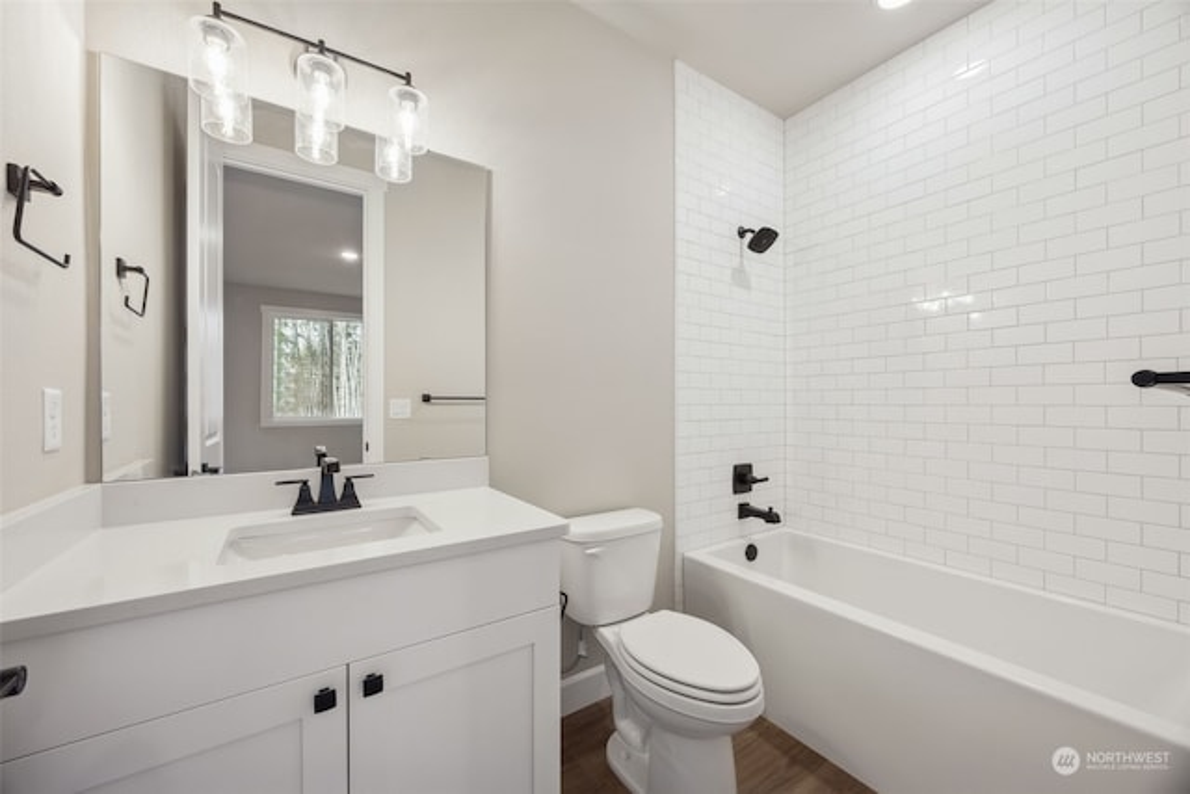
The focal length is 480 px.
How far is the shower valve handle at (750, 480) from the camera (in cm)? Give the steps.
Edge pixels: (731, 479), (769, 479)
Real span: about 18.4 cm
Apparent span = 769 - 731 = 38 px
Depth = focal length * real span / apparent span = 480 * 18.4 / 38 = 232.4 cm
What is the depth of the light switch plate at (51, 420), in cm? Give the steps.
Edge pixels: (52, 388), (53, 452)
Real span: about 12.3 cm
Apparent span = sqrt((53 - 52)^2 + (452 - 388)^2) = 64 px
Depth = focal length * real span / apparent span = 480 * 12.3 / 64 = 92.2 cm
